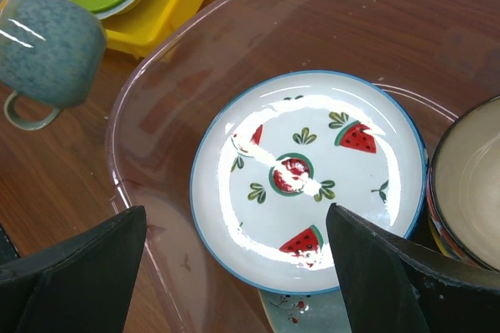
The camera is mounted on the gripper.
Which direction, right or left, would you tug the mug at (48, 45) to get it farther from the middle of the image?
left
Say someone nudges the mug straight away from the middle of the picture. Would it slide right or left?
left
